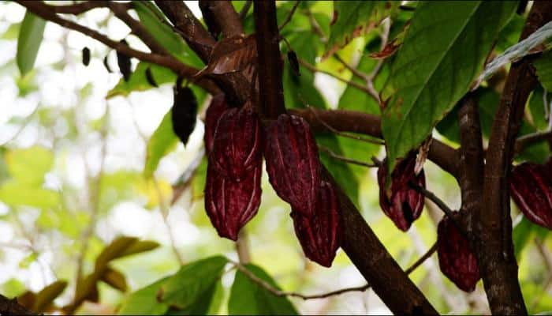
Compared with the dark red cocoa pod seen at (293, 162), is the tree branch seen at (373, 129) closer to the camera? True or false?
False
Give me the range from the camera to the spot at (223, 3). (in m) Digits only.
1.838
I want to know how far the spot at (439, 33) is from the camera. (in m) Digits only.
1.474
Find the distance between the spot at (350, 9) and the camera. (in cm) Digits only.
186.0
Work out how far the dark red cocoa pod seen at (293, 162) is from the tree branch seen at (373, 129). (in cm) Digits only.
34.7
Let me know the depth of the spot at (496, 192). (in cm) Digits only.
176.7
